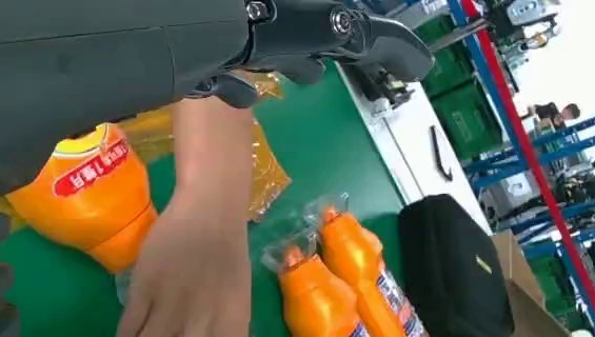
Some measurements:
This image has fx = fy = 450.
The distance between the lens and the point at [6, 255] is 11.1 inches.
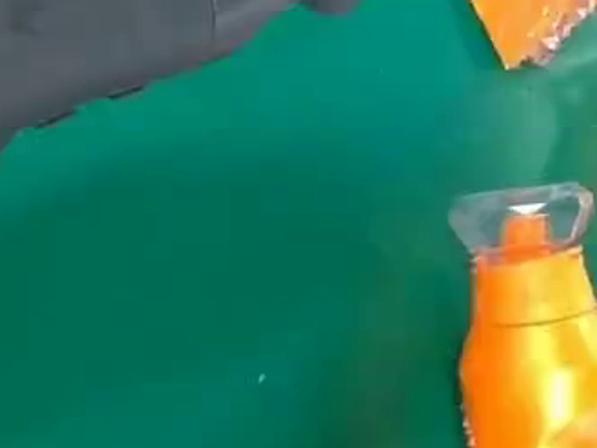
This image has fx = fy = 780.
The distance between the lens and the point at [487, 345] is 11.3 inches.
